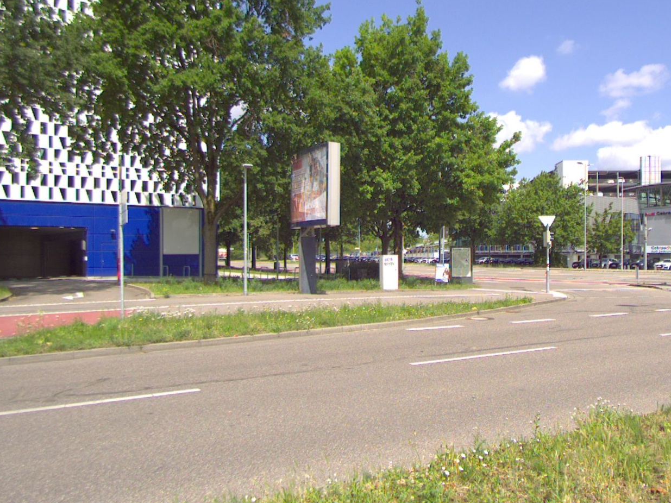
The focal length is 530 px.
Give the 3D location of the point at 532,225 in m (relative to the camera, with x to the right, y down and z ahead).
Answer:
(26.00, -3.34, 68.51)

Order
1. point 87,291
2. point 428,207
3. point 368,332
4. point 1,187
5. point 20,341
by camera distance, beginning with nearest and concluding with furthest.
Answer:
point 20,341, point 368,332, point 87,291, point 428,207, point 1,187

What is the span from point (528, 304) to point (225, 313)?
9.68m

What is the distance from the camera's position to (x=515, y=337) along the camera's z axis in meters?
9.61

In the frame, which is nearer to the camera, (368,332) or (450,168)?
(368,332)

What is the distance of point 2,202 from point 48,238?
952 centimetres

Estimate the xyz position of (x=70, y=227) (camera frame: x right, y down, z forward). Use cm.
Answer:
(-1800, -159, 3831)

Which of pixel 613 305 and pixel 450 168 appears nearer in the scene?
pixel 613 305

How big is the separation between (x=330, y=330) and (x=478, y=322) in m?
3.48

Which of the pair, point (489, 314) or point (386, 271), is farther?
point (386, 271)

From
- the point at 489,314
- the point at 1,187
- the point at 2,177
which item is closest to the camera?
the point at 489,314

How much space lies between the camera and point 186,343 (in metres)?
9.95

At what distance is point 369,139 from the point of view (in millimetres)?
27075

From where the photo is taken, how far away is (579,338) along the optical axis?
9.38m

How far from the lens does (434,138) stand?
90.0 feet

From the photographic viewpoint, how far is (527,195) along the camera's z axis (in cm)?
6799

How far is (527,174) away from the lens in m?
75.0

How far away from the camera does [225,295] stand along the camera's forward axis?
1849 centimetres

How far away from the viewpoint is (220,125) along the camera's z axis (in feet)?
76.2

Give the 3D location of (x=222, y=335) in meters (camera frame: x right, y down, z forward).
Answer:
(-2.10, 1.51, 10.30)

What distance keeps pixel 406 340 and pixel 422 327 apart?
1866mm

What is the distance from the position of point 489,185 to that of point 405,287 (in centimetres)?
1097

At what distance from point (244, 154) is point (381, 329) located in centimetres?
1409
